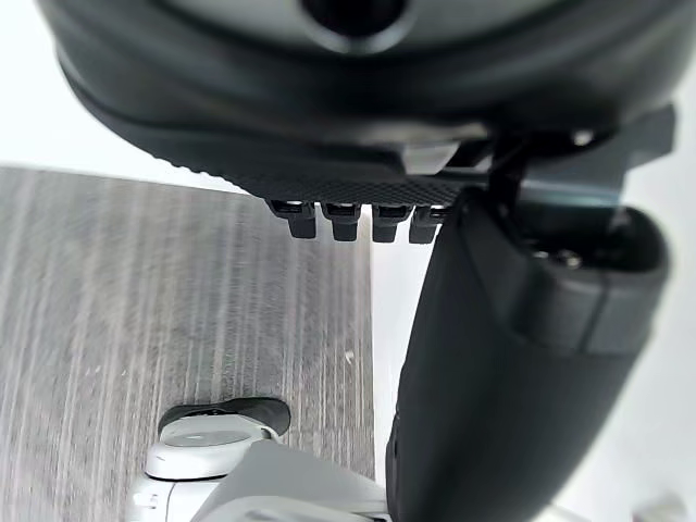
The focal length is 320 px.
- farther from camera: point column 509, row 98 than point column 249, row 378? (Y/N)
- N
- farther from camera: point column 152, row 164 than point column 584, row 494? (Y/N)
- Y
- farther from camera: point column 117, row 358 than point column 347, row 220? (Y/N)
- Y
